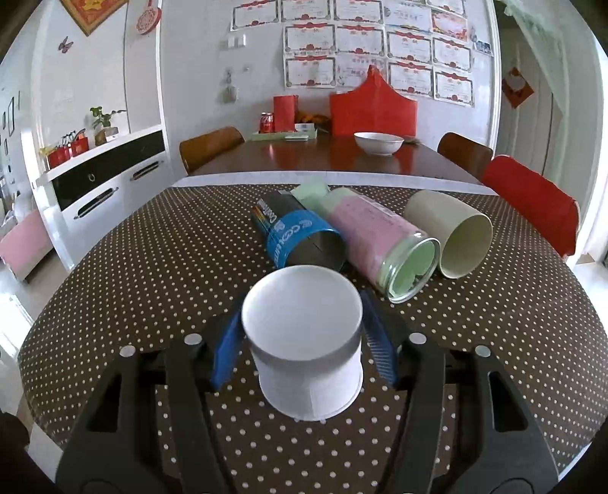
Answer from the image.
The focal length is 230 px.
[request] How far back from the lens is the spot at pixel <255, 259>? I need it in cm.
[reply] 27.1cm
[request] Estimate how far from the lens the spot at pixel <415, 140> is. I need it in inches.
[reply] 36.9in
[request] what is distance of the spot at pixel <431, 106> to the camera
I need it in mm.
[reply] 1027mm
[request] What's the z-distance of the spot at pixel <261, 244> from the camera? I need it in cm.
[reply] 29.7cm
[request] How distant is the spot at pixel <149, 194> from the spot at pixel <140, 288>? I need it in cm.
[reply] 126.4cm
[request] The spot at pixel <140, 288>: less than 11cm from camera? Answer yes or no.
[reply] no
